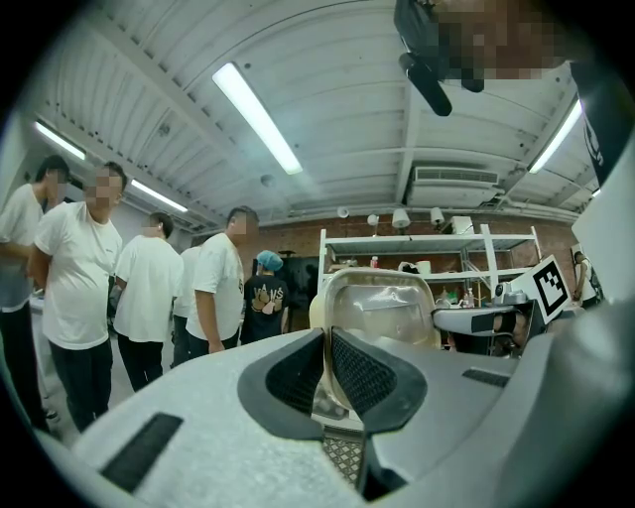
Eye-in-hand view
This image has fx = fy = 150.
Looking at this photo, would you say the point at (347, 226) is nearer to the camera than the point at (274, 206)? Yes
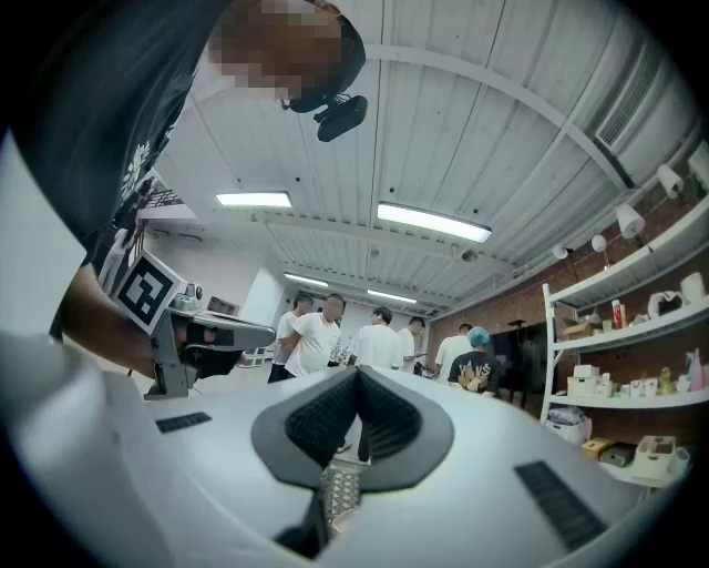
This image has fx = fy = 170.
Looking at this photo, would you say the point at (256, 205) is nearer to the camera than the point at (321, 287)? Yes
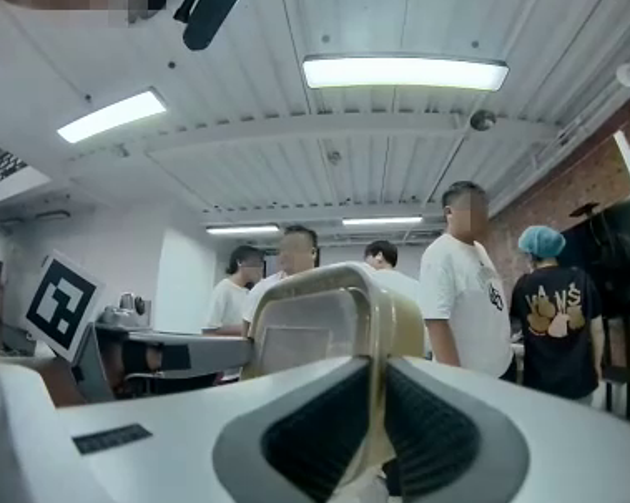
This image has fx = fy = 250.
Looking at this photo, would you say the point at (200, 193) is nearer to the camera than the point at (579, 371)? No
